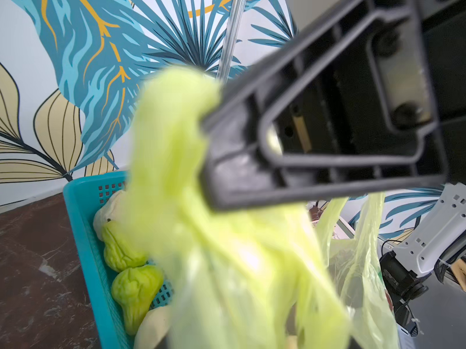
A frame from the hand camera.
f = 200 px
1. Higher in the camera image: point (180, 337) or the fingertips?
The fingertips
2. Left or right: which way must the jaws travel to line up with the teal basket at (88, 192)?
Left
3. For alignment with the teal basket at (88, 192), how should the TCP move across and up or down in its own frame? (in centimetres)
Left 31.0 cm; down 10.4 cm
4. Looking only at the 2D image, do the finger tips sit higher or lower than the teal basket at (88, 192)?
Lower
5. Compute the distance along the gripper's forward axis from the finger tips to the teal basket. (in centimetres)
Approx. 24.7 cm
